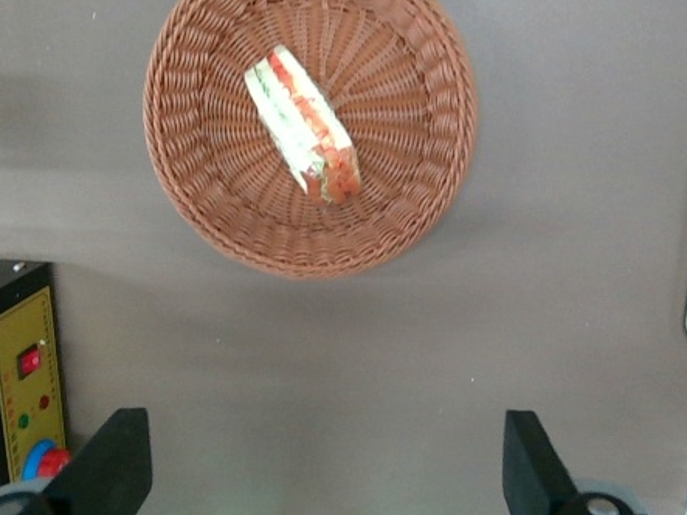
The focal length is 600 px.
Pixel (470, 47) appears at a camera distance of 54.9 cm.
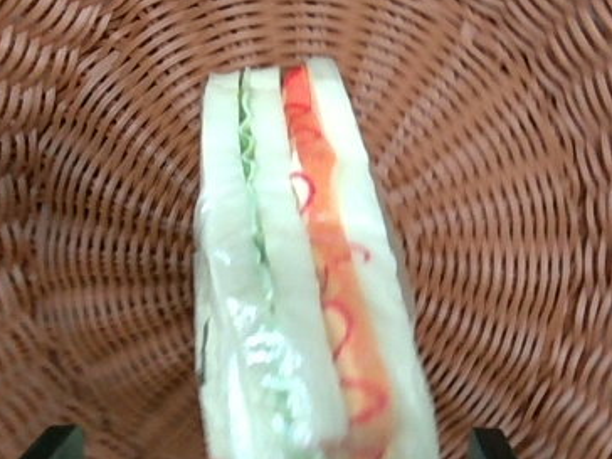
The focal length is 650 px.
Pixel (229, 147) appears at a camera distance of 19.9 cm.
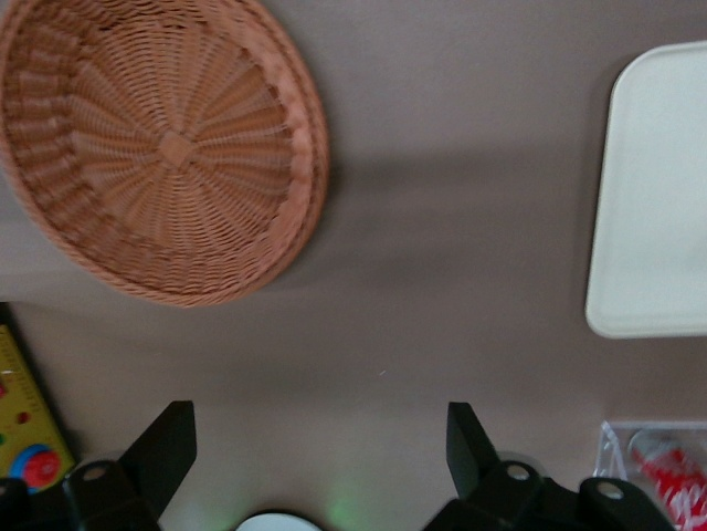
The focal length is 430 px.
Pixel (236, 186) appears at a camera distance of 40.9 cm.
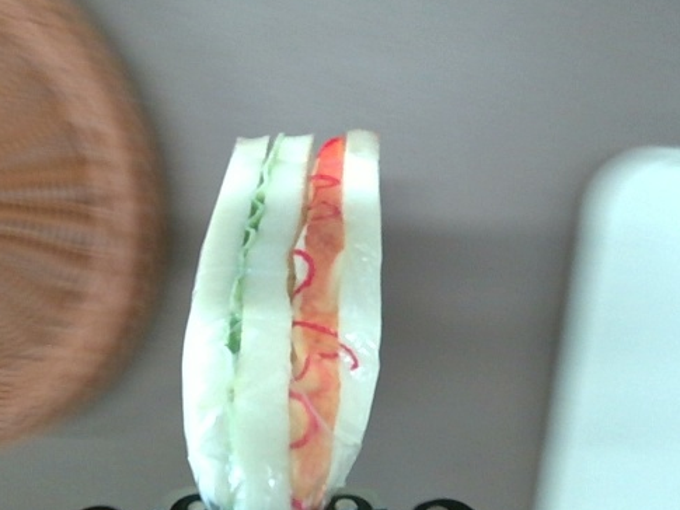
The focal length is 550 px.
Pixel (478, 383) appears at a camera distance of 32.9 cm.
